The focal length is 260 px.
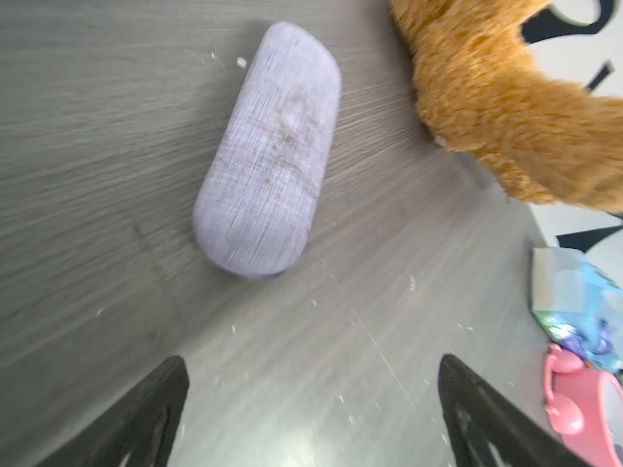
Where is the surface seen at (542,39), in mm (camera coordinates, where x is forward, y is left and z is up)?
(378, -337, 265)

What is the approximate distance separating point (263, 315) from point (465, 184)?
0.993 ft

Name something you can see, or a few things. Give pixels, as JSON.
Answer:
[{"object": "lilac oblong fabric glasses case", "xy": [268, 154]}]

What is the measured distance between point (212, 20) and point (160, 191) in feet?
0.407

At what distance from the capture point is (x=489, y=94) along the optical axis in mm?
225

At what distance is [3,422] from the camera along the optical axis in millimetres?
91

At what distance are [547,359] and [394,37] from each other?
1.378 ft

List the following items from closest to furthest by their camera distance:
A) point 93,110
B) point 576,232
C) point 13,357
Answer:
point 13,357 < point 93,110 < point 576,232

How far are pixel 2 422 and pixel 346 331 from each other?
160mm

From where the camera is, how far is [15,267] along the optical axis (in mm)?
99

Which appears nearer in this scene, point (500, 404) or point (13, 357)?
point (500, 404)

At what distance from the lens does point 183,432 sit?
11.9 centimetres

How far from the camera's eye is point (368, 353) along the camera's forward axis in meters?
0.190

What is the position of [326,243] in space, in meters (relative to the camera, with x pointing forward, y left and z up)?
(0.188, -0.011, -0.007)

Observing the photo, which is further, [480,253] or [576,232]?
[576,232]

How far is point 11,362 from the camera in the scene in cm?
9.4

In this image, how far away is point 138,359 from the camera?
0.378 ft

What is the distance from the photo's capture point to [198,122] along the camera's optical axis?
0.153m
